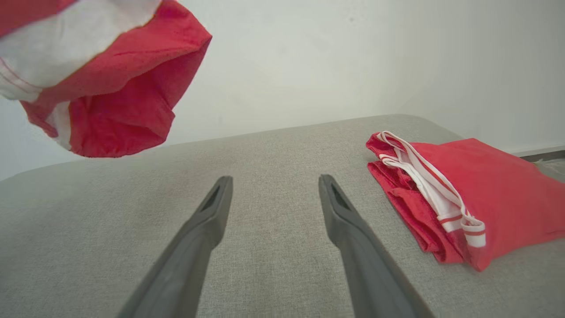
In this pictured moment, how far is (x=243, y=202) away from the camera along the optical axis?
0.881 ft

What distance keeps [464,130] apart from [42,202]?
103.7 centimetres

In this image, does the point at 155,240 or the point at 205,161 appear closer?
the point at 155,240

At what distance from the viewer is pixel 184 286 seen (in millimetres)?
60

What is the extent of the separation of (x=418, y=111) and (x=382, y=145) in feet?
1.541

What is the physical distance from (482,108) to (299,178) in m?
0.709

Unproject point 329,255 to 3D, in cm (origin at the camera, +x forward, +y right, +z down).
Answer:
(20.5, 4.3, 7.6)

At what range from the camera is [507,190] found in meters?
0.211

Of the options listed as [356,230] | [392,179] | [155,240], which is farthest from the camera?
[392,179]

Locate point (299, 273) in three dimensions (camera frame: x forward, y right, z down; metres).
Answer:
(0.196, 0.015, 0.089)

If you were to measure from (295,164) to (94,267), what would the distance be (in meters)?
0.268

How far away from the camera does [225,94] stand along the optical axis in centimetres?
58.9

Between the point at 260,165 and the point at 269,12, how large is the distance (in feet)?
1.318

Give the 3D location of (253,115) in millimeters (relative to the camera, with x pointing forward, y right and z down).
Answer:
(623, -87, -175)

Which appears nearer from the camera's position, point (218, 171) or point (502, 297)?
point (502, 297)

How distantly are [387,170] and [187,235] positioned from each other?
261 mm

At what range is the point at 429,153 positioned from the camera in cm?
26.7

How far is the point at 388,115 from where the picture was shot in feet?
1.602

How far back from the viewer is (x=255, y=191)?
28.2 cm

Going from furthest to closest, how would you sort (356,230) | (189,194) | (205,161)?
1. (205,161)
2. (189,194)
3. (356,230)

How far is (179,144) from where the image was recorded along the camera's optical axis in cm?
46.0

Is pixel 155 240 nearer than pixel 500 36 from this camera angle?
Yes

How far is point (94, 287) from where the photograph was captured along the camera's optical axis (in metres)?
0.202
